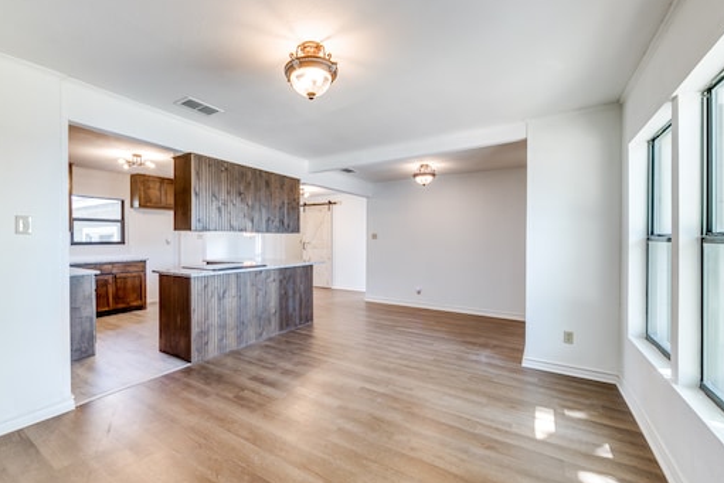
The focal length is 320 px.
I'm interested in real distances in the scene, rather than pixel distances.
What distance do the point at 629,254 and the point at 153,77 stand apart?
4.08 metres

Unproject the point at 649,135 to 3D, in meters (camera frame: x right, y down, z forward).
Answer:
(2.12, -0.79, 2.67)

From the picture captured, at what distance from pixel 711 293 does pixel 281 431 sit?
2550 mm

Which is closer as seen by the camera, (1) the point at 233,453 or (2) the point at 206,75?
(1) the point at 233,453

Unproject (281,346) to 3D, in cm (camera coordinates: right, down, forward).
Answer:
(-104, 131, 393)

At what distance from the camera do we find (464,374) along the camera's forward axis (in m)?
3.28

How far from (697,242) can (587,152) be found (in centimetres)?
172

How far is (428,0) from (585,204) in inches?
101

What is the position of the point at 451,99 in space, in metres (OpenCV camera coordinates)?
(0.77, -1.26, 3.03)

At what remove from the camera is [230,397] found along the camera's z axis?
258 cm

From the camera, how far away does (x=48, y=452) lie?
5.85 feet

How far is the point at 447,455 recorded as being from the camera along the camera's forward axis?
202cm

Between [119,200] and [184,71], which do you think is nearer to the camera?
[184,71]

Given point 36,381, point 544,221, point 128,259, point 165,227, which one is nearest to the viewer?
point 36,381

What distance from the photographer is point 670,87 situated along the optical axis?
78.6 inches

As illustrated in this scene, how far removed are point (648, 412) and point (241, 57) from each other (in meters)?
3.64

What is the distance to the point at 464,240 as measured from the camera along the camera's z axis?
6.34m

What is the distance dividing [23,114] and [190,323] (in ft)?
7.23

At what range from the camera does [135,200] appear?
19.4 ft

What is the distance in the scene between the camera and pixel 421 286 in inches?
263

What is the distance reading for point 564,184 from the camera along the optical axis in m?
3.42

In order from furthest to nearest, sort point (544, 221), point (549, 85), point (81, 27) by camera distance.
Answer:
1. point (544, 221)
2. point (549, 85)
3. point (81, 27)

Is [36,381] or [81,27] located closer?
[81,27]
